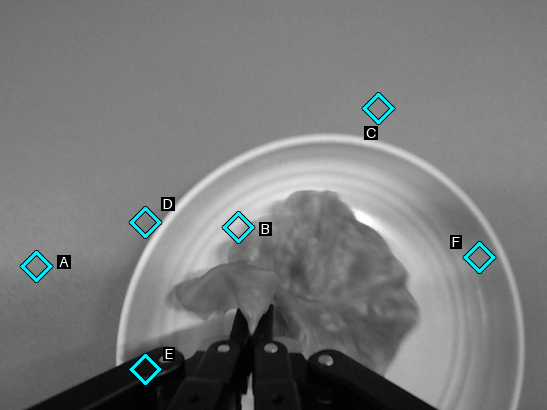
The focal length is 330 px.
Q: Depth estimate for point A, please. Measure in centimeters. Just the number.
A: 15.7
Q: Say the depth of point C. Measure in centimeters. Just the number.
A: 19.4
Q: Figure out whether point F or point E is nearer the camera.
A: point E
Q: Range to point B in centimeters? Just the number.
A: 16.2
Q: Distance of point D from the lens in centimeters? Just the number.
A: 16.7
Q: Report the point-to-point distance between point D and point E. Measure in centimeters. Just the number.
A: 8.1
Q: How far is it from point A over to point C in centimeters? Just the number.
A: 19.8
